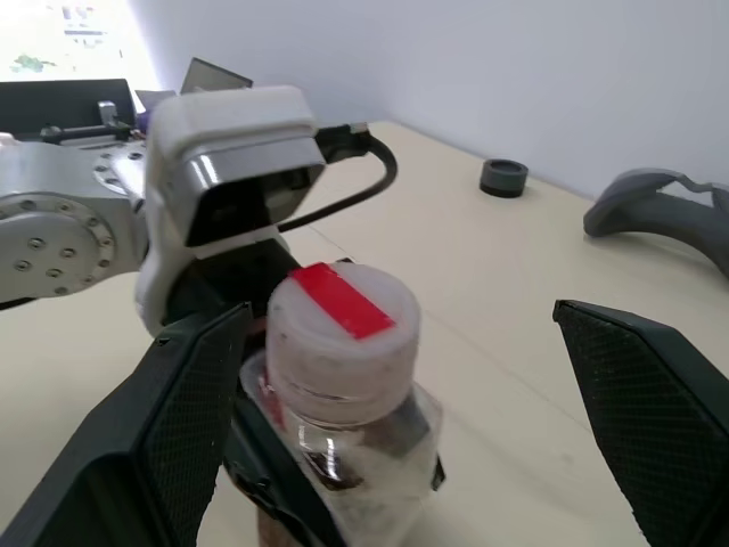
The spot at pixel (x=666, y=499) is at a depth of 3 inches.
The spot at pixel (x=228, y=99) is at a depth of 5 inches.
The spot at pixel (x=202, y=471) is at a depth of 3 inches.
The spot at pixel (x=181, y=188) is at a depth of 5 inches.
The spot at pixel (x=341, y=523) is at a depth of 4 inches.
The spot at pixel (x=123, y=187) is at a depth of 8 inches.
